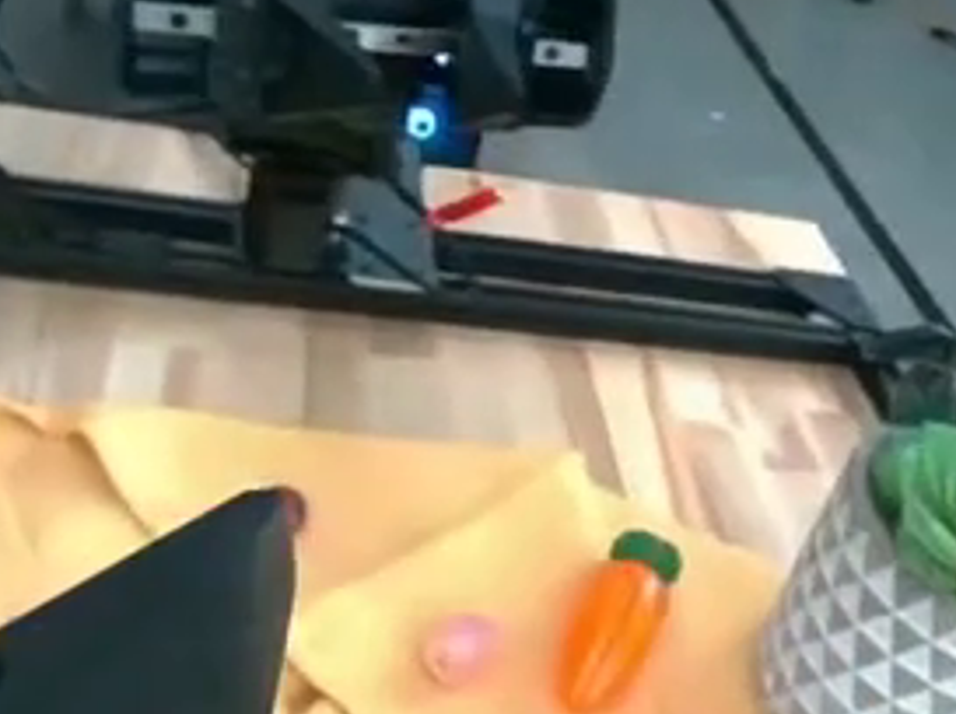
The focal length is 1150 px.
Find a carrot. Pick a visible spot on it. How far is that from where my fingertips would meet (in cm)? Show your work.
Where the fingertips would meet: pixel (673, 543), depth ≈ 10.9 cm
Carrot: pixel (618, 617), depth ≈ 47.8 cm
Ahead = object depth − fingertip depth = 47.8 − 10.9 = 36.9 cm
Right of the fingertips ≈ 1.3 cm
Down from the fingertips ≈ 9.4 cm
Distance = √(ahead² + right² + down²) = √(36.9² + 1.3² + 9.4²) = 38.1 cm
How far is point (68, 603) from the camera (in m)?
0.078
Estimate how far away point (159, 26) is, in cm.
38.0
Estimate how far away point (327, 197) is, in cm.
62.6
